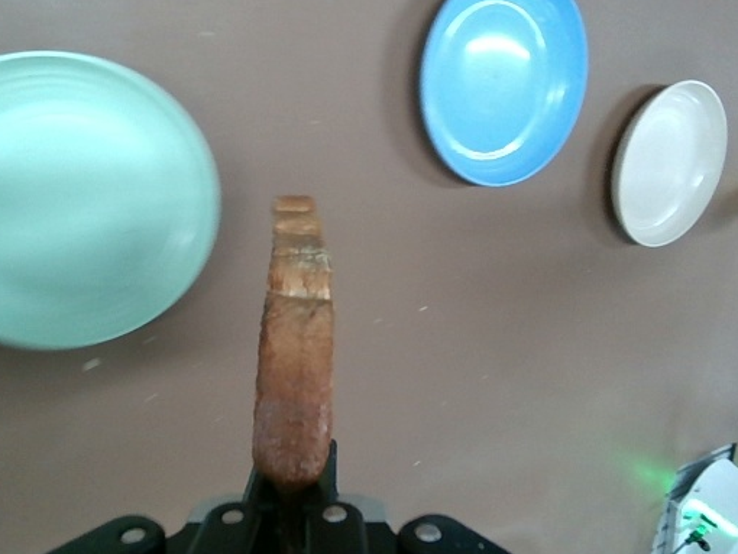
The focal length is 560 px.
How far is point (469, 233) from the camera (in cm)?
58.3
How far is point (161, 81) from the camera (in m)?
0.402
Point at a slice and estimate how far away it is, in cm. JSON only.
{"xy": [297, 340], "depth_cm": 12.5}
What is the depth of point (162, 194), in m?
0.415
